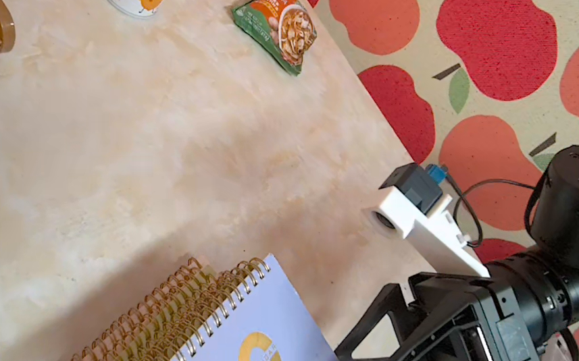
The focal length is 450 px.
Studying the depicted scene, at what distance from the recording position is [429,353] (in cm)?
32.0

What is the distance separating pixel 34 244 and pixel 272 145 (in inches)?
11.47

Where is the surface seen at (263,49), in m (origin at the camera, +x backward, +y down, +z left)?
(-0.618, -0.170, 0.040)

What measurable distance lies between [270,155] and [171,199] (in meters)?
0.155

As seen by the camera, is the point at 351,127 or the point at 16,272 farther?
the point at 351,127

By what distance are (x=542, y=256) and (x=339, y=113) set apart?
380 mm

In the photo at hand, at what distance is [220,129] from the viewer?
0.479 meters

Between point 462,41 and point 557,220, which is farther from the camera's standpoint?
point 462,41

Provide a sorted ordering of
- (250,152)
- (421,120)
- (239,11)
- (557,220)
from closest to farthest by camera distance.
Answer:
(557,220) → (250,152) → (239,11) → (421,120)

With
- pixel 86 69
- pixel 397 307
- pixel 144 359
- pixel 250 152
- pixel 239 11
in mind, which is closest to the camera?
pixel 144 359

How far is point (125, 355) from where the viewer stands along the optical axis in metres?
0.280

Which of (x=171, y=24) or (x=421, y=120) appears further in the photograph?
(x=421, y=120)

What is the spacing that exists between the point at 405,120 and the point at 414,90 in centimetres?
5.3

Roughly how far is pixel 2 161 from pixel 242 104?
10.92 inches

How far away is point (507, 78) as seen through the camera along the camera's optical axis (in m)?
0.734

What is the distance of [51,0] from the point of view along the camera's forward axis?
1.315ft

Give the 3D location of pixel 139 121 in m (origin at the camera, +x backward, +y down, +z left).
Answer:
(-0.408, -0.052, 0.142)

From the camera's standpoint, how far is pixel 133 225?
355mm

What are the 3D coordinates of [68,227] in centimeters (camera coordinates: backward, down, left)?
(-31.7, 3.2, 16.4)

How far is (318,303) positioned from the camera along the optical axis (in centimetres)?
46.1

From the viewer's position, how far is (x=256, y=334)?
313 mm

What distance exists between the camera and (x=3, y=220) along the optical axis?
288 mm

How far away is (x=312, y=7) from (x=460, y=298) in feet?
1.967
